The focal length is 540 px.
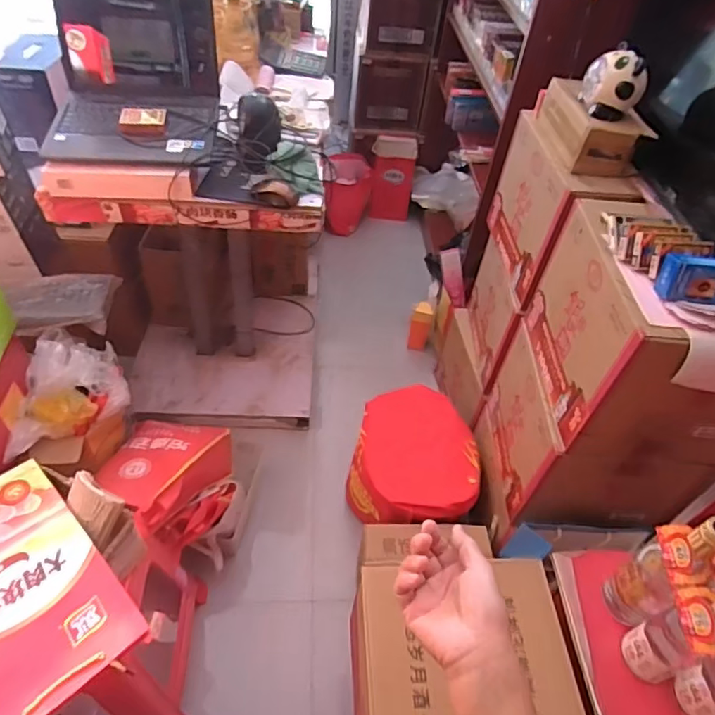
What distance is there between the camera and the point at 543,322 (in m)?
1.16

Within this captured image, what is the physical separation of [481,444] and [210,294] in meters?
0.96

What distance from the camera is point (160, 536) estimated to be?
1.22m

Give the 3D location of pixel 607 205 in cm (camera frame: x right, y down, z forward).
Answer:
(46.3, -28.1, 99.6)

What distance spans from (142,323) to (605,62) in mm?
1527

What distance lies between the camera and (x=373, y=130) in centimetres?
260.1

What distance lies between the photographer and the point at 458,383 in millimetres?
1742

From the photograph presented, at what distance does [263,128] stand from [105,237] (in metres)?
0.77

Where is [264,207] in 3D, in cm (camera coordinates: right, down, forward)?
(-20.3, -32.7, 117.7)

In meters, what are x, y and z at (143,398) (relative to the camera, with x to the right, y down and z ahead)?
(-0.677, 0.130, 1.698)

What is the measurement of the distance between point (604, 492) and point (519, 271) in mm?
531

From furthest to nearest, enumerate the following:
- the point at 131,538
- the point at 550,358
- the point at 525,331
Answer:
the point at 525,331 > the point at 550,358 > the point at 131,538

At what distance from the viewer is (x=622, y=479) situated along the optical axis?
1105 mm

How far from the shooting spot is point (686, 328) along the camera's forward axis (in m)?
0.80

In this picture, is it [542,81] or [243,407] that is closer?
[542,81]

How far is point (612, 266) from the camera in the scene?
2.950 ft

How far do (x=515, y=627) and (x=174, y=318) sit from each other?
56.68 inches

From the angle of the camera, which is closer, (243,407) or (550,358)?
(550,358)

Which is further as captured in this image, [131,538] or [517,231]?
[517,231]

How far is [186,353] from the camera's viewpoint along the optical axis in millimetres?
1846

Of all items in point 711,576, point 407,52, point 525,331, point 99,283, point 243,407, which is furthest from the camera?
point 407,52

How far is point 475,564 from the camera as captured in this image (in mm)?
432

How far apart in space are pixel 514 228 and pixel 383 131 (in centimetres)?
150.1
